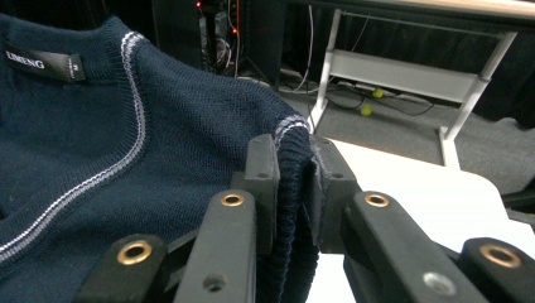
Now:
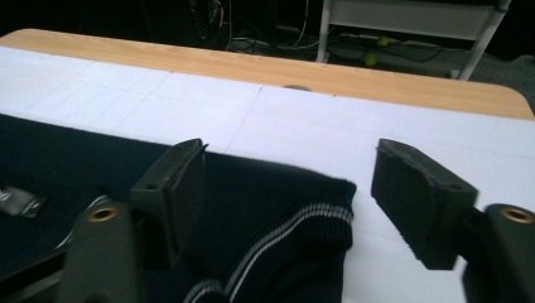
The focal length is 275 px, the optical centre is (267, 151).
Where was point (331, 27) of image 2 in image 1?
[330, 77]
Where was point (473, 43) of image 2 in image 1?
[460, 105]
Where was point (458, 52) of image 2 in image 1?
[447, 109]
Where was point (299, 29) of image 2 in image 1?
[301, 75]
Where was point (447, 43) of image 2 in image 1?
[437, 101]
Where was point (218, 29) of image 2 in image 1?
[225, 69]
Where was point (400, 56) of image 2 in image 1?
[393, 108]
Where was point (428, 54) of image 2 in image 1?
[419, 109]
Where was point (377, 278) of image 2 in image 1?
out of view
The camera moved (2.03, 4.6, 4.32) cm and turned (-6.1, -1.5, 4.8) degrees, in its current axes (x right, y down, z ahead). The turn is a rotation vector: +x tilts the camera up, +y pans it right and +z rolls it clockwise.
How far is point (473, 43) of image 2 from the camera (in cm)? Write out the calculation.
Match in image 1: (460, 105)
Lens distortion: small
With the camera's turn undone = (460, 105) rotated by (6.1, 1.5, -4.8) degrees = (470, 56)
Parallax in y = 56 - 43 = 13 px
Pixels from centre = 56 - 151 = -95 px
Depth = (focal length * move down - pixels from centre * move ahead) / parallax = (275 * 4.6 - (-95) * 4.32) / 13 = (1265 - (-410.4)) / 13 = 1675.4 / 13 = 128.9 cm
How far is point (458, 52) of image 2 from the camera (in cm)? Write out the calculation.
Match in image 1: (447, 109)
Lens distortion: small
With the camera's turn undone = (447, 109) rotated by (6.1, 1.5, -4.8) degrees = (457, 61)
Parallax in y = 61 - 52 = 9 px, too small to triangulate
Depth by eye ~ 160.6 cm
